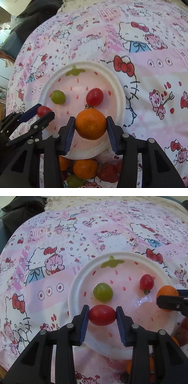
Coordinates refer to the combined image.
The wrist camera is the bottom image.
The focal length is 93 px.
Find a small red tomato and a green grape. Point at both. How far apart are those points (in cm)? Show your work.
Small red tomato: at (146, 282), depth ≈ 15.5 cm
Green grape: at (102, 292), depth ≈ 14.5 cm
Gap across the image ≈ 8.2 cm
Depth gap = 15.5 − 14.5 = 1.0 cm
Straight-line distance = √(gap across the image² + depth gap²) = √(8.2² + 1.0²) = 8.3 cm
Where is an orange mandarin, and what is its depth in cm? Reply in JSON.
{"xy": [167, 290], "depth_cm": 11.1}
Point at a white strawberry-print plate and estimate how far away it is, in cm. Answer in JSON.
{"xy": [129, 296], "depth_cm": 16.7}
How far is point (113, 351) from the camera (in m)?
0.105
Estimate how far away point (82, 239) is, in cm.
22.5
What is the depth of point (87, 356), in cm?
10.6
